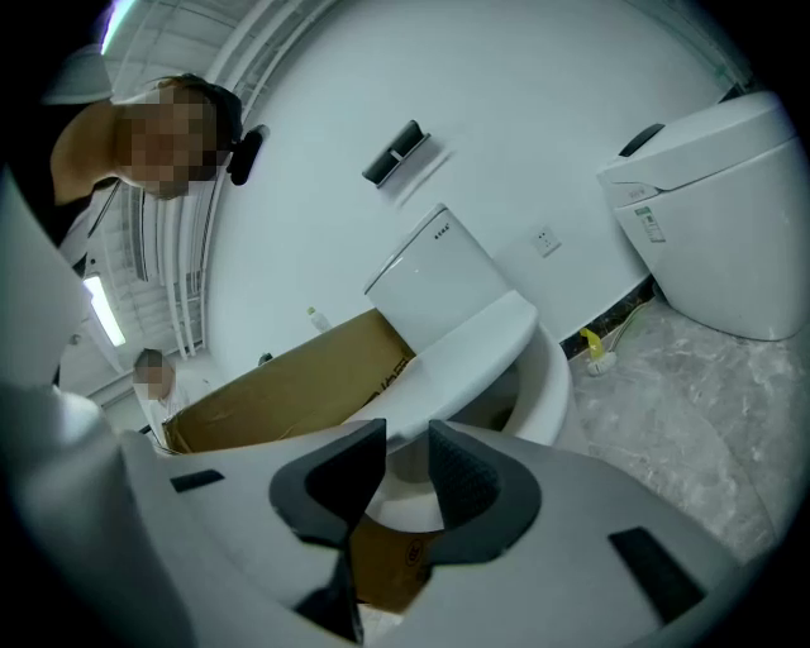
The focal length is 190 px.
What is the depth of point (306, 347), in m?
0.384
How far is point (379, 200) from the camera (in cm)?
71.7
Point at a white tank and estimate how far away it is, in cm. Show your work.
Pixel: (439, 277)
Opposite edges: (389, 320), (478, 243)
Apparent size = sqrt((478 - 389)**2 + (320 - 243)**2) = 118 px
Real size ~ 33.4 cm
Distance = focal length * real size / apparent size = 190 * 33.4 / 118 = 53.8 cm
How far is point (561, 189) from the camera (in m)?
0.467
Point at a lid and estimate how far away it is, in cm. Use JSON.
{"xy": [439, 208], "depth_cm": 43.3}
